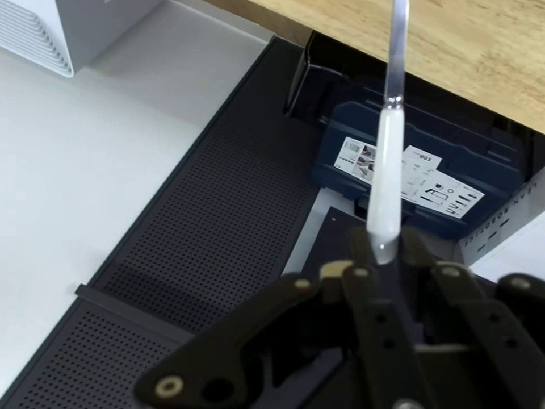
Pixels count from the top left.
the surface at (419, 178) camera depth (centimetres) ... 81.4
the surface at (105, 305) z-depth (centimetres) ... 76.9
larger camera distance the surface at (120, 337) or the surface at (208, 370) ... surface at (120, 337)
the surface at (510, 226) distance to camera (centimetres) ... 73.9
